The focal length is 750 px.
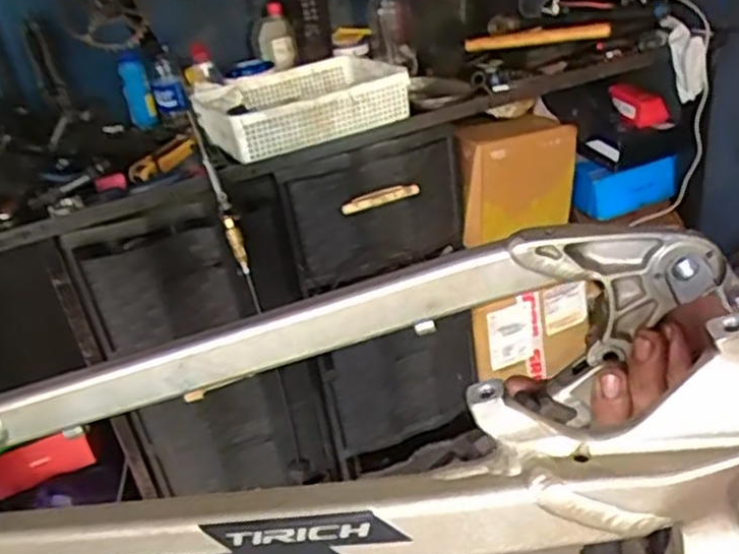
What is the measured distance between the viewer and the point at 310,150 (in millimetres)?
1222

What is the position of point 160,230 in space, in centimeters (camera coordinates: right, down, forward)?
(-31.4, -7.0, 114.6)

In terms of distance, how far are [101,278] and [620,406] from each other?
90.9 cm

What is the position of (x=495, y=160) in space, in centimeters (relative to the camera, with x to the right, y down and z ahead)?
(23.5, -21.7, 140.7)

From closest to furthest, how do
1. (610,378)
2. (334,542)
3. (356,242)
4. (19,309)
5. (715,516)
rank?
(715,516) < (334,542) < (610,378) < (19,309) < (356,242)

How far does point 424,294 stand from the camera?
376 millimetres

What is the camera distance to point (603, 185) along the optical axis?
157.0 centimetres

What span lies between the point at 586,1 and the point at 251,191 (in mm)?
817

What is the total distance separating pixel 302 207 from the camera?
1273 millimetres

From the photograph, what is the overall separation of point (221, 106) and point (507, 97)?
50.8cm

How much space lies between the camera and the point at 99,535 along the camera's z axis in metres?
0.280

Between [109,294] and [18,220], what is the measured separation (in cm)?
16.0

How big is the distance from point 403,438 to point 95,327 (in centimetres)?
64.3

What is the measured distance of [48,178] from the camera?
3.998 ft

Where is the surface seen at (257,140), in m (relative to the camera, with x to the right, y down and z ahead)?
(-0.172, -0.209, 1.176)

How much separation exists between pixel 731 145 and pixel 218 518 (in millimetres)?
1419

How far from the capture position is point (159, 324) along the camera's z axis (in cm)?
120.9

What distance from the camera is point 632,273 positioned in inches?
14.22

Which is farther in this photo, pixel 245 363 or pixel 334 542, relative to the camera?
pixel 245 363

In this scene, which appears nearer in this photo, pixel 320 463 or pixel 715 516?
pixel 715 516

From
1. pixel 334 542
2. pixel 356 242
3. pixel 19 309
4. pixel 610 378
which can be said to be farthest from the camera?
pixel 356 242

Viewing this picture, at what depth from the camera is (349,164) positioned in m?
1.266
